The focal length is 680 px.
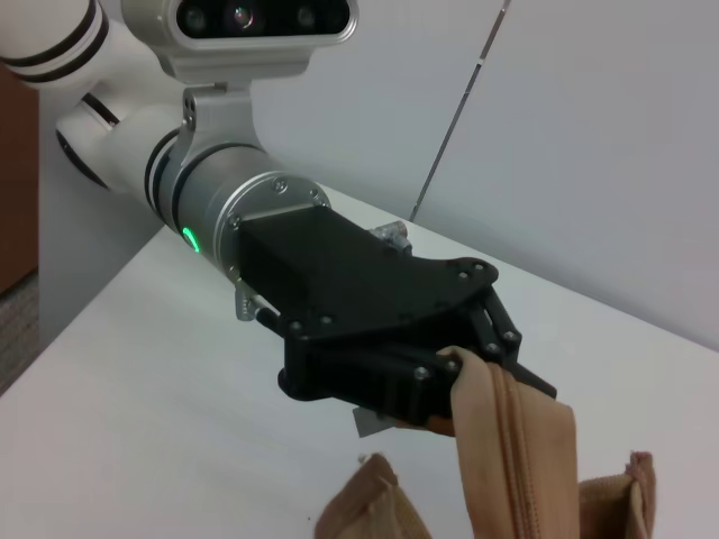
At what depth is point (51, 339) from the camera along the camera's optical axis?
0.887m

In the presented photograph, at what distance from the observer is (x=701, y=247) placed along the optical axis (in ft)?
2.131

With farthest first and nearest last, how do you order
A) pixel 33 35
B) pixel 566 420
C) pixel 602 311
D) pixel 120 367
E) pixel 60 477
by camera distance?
1. pixel 602 311
2. pixel 120 367
3. pixel 60 477
4. pixel 33 35
5. pixel 566 420

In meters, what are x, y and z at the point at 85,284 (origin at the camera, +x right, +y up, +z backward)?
(-0.336, -0.016, -0.820)

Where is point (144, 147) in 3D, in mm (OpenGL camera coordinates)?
(-109, 61, -336)

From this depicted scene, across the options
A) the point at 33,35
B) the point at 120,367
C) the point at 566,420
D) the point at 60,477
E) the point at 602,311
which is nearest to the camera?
the point at 566,420

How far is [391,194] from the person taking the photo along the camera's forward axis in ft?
2.316

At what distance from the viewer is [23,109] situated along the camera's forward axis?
1.003m

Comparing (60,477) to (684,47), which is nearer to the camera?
(60,477)

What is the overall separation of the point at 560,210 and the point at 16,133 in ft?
2.659

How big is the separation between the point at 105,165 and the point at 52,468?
0.170m

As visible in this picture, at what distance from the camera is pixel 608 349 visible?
0.623 m

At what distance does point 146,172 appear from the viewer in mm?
328

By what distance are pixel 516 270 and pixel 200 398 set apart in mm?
351

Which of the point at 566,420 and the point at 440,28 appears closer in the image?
the point at 566,420

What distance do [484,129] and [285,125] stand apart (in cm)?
19.8

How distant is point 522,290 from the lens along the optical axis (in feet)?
2.132

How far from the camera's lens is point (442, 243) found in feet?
2.178

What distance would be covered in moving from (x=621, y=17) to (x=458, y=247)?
0.243 meters

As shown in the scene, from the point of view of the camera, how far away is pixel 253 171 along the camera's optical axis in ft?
0.960

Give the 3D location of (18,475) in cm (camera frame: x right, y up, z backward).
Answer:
(-18.9, -11.1, -37.2)

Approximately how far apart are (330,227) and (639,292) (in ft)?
1.677

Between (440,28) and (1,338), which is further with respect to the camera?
(1,338)
